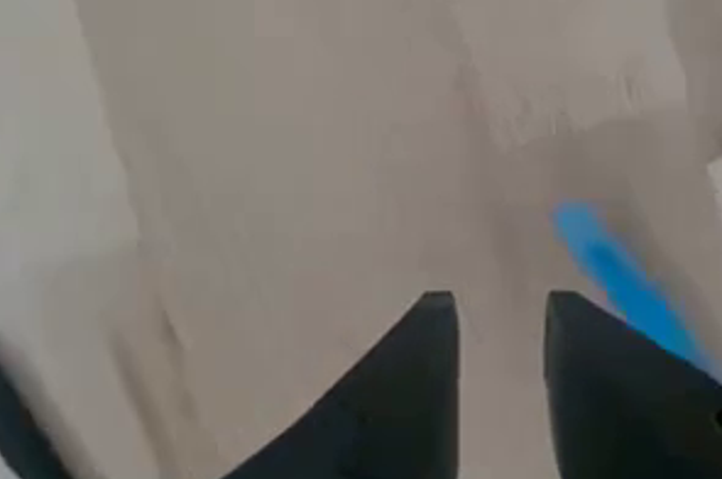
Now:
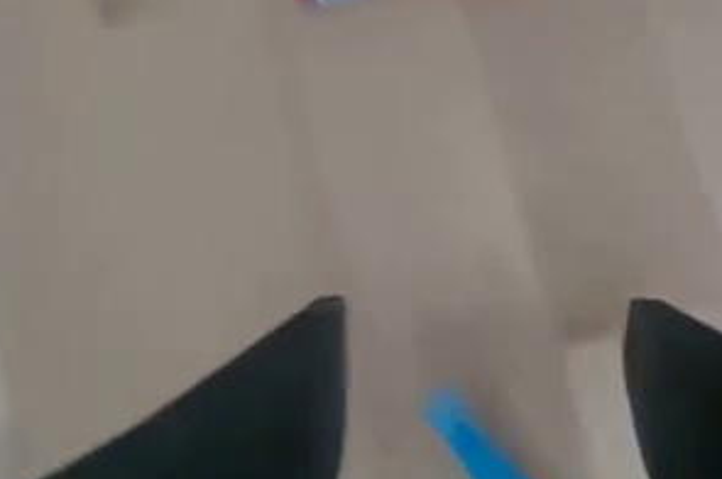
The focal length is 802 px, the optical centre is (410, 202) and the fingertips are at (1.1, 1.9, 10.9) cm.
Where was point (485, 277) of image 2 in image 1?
[629, 91]
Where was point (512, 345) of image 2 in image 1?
[652, 164]
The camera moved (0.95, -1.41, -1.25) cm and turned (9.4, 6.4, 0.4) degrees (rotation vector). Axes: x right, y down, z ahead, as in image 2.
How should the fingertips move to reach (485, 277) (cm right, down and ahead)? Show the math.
Match in image 1: (629, 91)
Lens distortion: small
Corrected for the turn = (629, 91) rotated by (-9.4, -6.4, -0.4) degrees = (533, 223)
Shift in y = 223 - 277 = -54 px
Pixels from centre = 223 - 202 = 21 px
Depth = (focal length × move down - pixels from centre × move ahead) / shift = (802 × (-1.41) - 21 × (-1.25)) / (-54) = (-1130.82 - (-26.25)) / (-54) = -1104.57 / (-54) = 20.5 cm
Right of the camera = (x - centre x) × depth / focal length = (485 - 410) × 20.5 / 802 = 1.9 cm
Down from the camera = (y - centre y) × depth / focal length = (277 - 202) × 20.5 / 802 = 1.9 cm
Offset = (right, down, depth) - fingertips = (1.9, 1.9, 20.5) - (1.1, 1.9, 10.9) = (0.8, 0.0, 9.6) cm
Between the fingers? no
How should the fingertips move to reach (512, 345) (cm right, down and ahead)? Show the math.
Match in image 1: (652, 164)
Lens distortion: small
Corrected for the turn = (652, 164) rotated by (-9.4, -6.4, -0.4) degrees = (558, 294)
Shift in y = 294 - 345 = -51 px
Pixels from centre = 294 - 202 = 92 px
Depth = (focal length × move down - pixels from centre × move ahead) / shift = (802 × (-1.41) - 92 × (-1.25)) / (-51) = (-1130.82 - (-115)) / (-51) = -1015.82 / (-51) = 19.9 cm
Right of the camera = (x - centre x) × depth / focal length = (512 - 410) × 19.9 / 802 = 2.5 cm
Down from the camera = (y - centre y) × depth / focal length = (345 - 202) × 19.9 / 802 = 3.5 cm
Offset = (right, down, depth) - fingertips = (2.5, 3.5, 19.9) - (1.1, 1.9, 10.9) = (1.4, 1.6, 9.0) cm
Between the fingers? no
